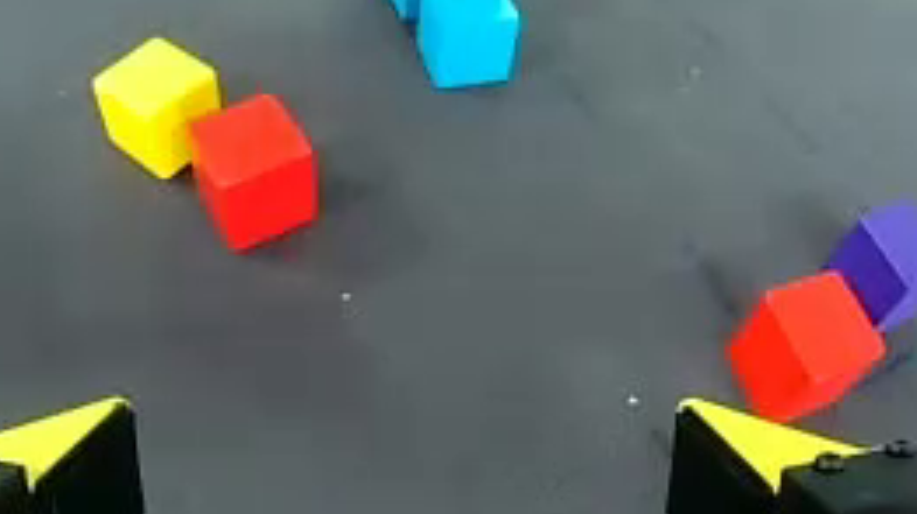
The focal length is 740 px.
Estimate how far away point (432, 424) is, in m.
0.182
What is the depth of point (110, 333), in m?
0.192
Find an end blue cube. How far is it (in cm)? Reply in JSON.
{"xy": [467, 29], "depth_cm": 26.5}
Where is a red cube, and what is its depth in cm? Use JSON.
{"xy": [250, 152], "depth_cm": 20.7}
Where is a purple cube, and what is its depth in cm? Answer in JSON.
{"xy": [894, 257], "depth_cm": 19.6}
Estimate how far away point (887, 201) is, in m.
0.248
